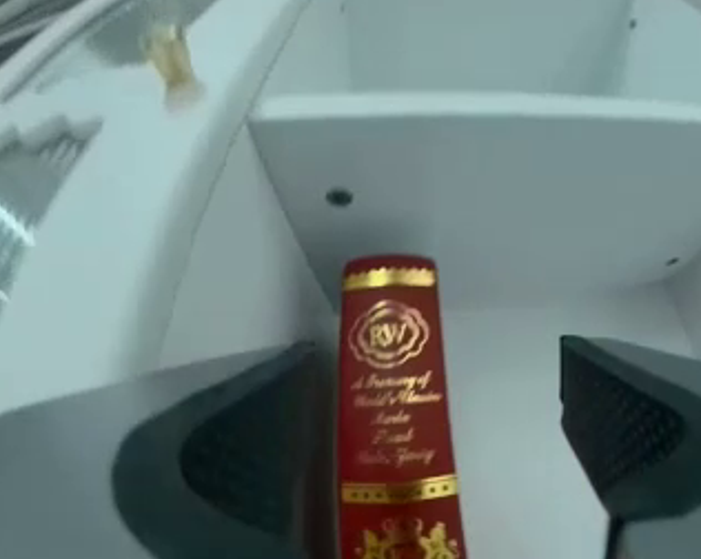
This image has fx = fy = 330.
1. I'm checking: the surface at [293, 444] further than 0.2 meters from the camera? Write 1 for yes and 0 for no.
0
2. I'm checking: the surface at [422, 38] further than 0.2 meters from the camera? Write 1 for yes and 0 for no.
1
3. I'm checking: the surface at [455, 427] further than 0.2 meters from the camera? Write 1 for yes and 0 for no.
1
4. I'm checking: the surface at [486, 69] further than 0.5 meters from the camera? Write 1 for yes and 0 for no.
0
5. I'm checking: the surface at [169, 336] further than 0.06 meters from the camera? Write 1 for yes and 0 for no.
1
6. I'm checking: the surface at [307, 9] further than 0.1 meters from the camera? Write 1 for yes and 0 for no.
1
